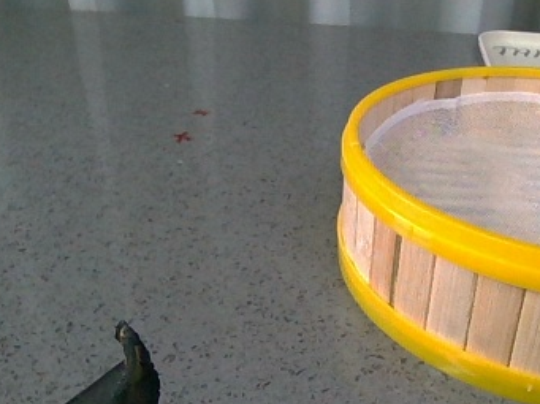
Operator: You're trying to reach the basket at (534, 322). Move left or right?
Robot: Should be right.
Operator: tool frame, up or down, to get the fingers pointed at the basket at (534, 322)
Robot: Move down.
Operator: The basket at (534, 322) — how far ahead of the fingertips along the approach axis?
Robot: About 10.1cm.
